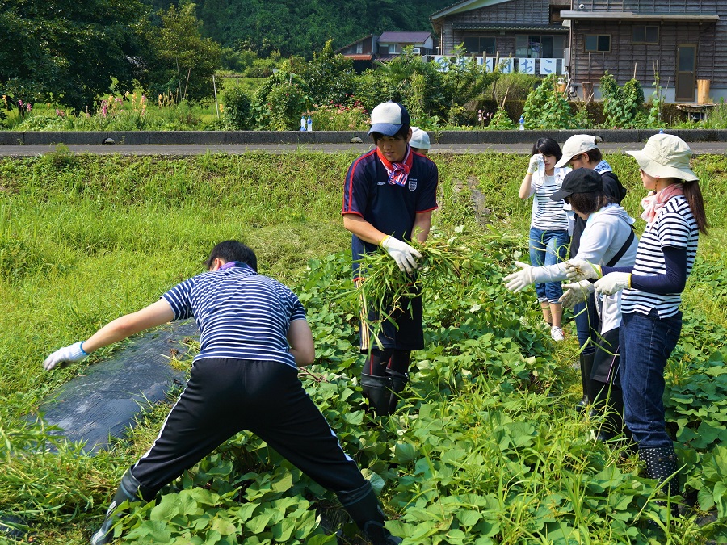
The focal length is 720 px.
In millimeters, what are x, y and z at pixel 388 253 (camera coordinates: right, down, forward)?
(130, -102, 3812)

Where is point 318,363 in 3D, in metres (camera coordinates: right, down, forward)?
(-0.27, 0.55, 4.40)

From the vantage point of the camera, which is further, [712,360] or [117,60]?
[117,60]

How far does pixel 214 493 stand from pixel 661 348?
203 cm

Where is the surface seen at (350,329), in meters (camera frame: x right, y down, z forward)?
(-0.09, 0.38, 4.87)

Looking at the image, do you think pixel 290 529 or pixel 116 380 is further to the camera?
pixel 116 380

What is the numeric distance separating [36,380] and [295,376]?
88.1 inches

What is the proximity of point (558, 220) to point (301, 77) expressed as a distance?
12.7 metres

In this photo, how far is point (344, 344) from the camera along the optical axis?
454 centimetres

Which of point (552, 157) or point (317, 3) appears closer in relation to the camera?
point (552, 157)

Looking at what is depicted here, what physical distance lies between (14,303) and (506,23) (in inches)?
1257

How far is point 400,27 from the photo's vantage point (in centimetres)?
5309

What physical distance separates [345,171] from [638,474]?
667 centimetres

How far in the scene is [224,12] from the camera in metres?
45.8

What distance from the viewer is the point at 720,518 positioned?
3.10 meters

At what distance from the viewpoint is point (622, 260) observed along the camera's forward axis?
3.72 metres

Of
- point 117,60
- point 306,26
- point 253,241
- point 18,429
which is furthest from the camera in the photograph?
point 306,26

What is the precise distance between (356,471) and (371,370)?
1.08 m

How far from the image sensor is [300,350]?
119 inches

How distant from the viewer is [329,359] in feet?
14.6

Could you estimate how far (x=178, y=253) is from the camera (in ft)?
23.1

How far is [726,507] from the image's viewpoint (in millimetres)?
3096

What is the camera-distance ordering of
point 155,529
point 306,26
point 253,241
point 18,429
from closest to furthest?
point 155,529, point 18,429, point 253,241, point 306,26
